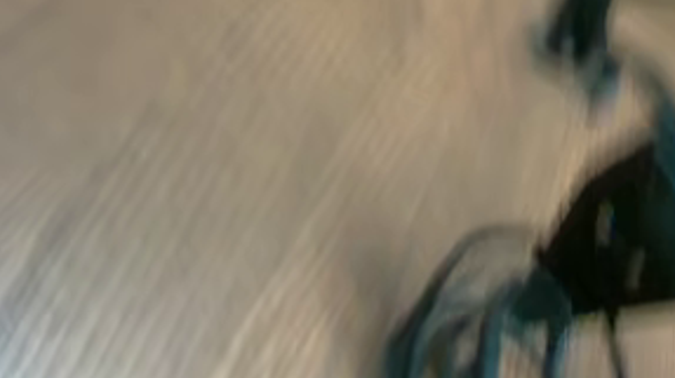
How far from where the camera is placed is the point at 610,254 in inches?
11.18

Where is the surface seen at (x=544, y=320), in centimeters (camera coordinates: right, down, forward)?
(8.7, 5.6, 31.3)

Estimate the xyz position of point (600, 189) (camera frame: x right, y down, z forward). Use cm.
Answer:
(10.0, 0.0, 28.0)

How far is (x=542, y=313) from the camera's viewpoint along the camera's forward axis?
1.026 feet

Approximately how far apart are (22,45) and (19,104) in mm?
43

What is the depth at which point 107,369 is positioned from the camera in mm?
411

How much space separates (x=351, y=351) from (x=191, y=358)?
0.099 m

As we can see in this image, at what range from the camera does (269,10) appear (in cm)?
59.4

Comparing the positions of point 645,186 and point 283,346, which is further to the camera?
point 283,346

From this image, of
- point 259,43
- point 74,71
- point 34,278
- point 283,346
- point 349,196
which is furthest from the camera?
point 259,43

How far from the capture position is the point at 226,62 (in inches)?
21.71

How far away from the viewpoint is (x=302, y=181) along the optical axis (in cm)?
52.6

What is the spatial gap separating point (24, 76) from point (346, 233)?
0.706 feet

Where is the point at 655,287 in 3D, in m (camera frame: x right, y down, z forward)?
(0.118, 0.037, 0.270)

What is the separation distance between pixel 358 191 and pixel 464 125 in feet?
0.442

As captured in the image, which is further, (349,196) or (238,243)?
(349,196)

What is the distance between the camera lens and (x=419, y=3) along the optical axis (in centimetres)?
68.1

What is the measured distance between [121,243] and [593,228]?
0.898ft

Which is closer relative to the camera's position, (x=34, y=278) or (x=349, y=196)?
(x=34, y=278)

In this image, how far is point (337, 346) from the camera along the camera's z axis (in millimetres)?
473

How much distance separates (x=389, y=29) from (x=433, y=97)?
0.070 meters

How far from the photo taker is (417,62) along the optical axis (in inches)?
25.22

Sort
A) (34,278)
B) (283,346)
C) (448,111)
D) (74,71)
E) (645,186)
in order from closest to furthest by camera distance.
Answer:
1. (645,186)
2. (34,278)
3. (283,346)
4. (74,71)
5. (448,111)
